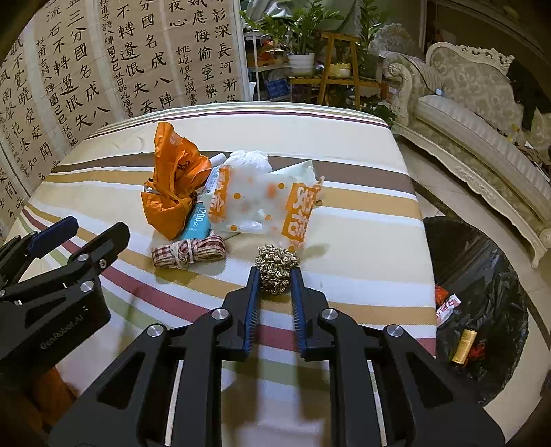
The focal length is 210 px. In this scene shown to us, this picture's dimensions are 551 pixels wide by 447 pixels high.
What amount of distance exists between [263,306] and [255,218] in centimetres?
5.7

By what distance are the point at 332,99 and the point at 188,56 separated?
856 mm

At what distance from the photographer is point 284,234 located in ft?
0.437

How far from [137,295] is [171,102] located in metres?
0.949

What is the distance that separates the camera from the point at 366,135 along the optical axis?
0.242 metres

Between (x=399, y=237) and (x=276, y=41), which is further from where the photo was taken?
(x=276, y=41)

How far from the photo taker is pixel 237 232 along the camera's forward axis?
153 millimetres

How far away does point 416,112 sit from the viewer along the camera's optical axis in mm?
1053

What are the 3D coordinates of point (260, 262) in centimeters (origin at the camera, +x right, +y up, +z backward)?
(-1.0, -2.4, -12.7)

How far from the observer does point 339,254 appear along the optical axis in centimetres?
13.8

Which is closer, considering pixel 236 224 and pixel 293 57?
pixel 236 224

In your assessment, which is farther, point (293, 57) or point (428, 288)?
point (293, 57)

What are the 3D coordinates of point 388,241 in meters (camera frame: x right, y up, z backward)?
(0.083, -0.015, -0.140)

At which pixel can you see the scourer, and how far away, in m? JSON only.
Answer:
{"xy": [276, 264], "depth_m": 0.124}

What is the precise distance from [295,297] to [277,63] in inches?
56.07

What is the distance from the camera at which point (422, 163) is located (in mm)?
1210

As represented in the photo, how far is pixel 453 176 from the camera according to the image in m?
1.114

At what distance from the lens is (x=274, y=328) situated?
110 millimetres
